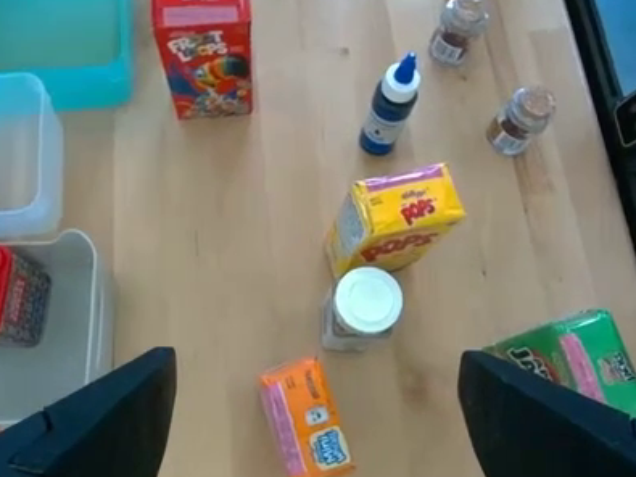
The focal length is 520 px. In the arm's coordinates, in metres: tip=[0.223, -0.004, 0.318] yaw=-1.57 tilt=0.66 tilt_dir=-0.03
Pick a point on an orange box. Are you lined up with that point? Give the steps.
Orange box: at (300, 406)
Spot straight below the gripper: (279, 422)
Offset right in the picture ≈ 0.013 m
Offset up in the picture ≈ 0.009 m
Picture right, in the arm's axes = (cos(yaw), sin(yaw)) = (cos(-1.57), sin(-1.57)) = (0.001, -1.000)
Picture up, in the arm's axes = (-sin(yaw), cos(yaw)) = (1.000, 0.001)
Move = offset right × picture right + offset up × picture up = 0.013 × (0.001, -1.000) + 0.009 × (1.000, 0.001) = (0.009, -0.013) m
New position = tip + move = (0.223, -0.004) + (0.009, -0.013) = (0.232, -0.017) m
Length of the move = √(0.009² + (-0.013)²) = 0.016 m
Lined up (within 0.02 m)? 0.016 < 0.02, so yes
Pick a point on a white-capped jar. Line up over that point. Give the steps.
White-capped jar: at (364, 300)
Spot straight below the gripper: (279, 422)
Offset right in the picture ≈ 0.058 m
Offset up in the picture ≈ 0.079 m
Picture right, in the arm's axes = (cos(yaw), sin(yaw)) = (cos(-1.57), sin(-1.57)) = (0.001, -1.000)
Picture up, in the arm's axes = (-sin(yaw), cos(yaw)) = (1.000, 0.001)
Move = offset right × picture right + offset up × picture up = 0.058 × (0.001, -1.000) + 0.079 × (1.000, 0.001) = (0.079, -0.058) m
New position = tip + move = (0.223, -0.004) + (0.079, -0.058) = (0.302, -0.062) m
Length of the move = √(0.079² + (-0.058)²) = 0.098 m
Lined up before the move (within 0.02 m)? 0.098 ≥ 0.02, so no
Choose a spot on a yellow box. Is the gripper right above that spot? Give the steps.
Yellow box: at (403, 208)
Spot straight below the gripper: (279, 422)
Offset right in the picture ≈ 0.082 m
Offset up in the picture ≈ 0.135 m
Picture right, in the arm's axes = (cos(yaw), sin(yaw)) = (cos(-1.57), sin(-1.57)) = (0.001, -1.000)
Picture up, in the arm's axes = (-sin(yaw), cos(yaw)) = (1.000, 0.001)
Move = offset right × picture right + offset up × picture up = 0.082 × (0.001, -1.000) + 0.135 × (1.000, 0.001) = (0.135, -0.082) m
New position = tip + move = (0.223, -0.004) + (0.135, -0.082) = (0.358, -0.086) m
Length of the move = √(0.135² + (-0.082)²) = 0.158 m
Lined up (within 0.02 m)? 0.158 ≥ 0.02, so no
